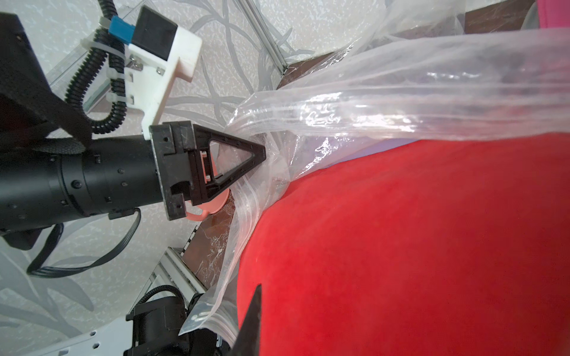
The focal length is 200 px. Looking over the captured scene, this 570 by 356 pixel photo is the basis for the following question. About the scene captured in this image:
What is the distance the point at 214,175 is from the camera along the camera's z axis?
0.578ft

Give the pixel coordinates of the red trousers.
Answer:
[401,246]

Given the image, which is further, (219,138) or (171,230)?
(171,230)

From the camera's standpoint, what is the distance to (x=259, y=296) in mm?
86

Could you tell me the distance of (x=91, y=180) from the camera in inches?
5.91

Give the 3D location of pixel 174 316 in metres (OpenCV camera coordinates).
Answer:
(-0.151, 0.186, 0.289)

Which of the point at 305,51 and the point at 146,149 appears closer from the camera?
the point at 146,149

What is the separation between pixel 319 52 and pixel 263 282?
0.746 meters

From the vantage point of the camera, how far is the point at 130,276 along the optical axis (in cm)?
54.5

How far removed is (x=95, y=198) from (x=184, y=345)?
233mm

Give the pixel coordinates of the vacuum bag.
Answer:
(370, 92)

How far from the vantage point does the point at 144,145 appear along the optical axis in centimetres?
16.4

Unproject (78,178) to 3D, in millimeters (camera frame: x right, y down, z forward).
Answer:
(-147, 0, 147)

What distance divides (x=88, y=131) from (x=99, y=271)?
526mm

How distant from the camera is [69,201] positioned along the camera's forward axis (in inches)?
5.80

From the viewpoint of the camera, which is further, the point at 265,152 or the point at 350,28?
the point at 350,28

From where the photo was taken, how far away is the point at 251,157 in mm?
194

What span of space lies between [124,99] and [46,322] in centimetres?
60.5

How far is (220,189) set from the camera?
18.0cm
